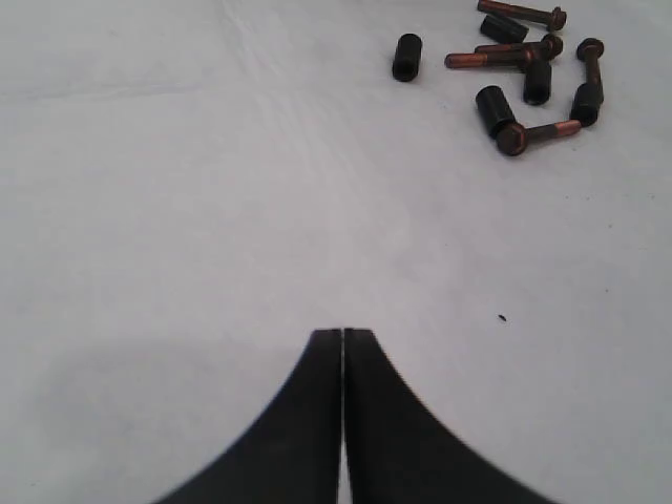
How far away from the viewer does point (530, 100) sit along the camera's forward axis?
328 millimetres

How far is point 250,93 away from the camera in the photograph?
296 mm

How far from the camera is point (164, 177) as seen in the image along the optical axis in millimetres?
253

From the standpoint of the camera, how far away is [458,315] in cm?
22.9

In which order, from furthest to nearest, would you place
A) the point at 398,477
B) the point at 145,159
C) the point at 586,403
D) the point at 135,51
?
the point at 135,51, the point at 145,159, the point at 586,403, the point at 398,477

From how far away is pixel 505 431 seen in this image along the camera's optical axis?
0.661 ft

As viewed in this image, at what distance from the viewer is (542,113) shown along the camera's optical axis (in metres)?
0.325

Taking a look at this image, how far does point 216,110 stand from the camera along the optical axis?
284 mm

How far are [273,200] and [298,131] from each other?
50 millimetres

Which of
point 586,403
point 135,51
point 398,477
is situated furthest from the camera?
point 135,51

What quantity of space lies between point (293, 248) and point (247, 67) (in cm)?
13.0

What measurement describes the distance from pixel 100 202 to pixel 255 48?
14.0cm

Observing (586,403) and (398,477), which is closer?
(398,477)

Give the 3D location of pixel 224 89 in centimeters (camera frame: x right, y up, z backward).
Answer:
(-6.4, 7.9, -29.5)

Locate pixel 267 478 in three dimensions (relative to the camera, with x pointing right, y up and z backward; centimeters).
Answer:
(-0.8, -3.0, -6.4)

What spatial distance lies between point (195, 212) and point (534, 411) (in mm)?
169

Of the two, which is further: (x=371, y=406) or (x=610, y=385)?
(x=610, y=385)

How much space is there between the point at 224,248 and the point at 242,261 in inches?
0.43

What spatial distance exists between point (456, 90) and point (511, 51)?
5.1 cm

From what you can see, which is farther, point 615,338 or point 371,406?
point 615,338

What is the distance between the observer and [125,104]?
0.278 metres

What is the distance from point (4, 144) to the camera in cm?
25.4

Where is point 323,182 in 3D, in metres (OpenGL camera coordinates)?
(-0.007, 0.024, -0.264)
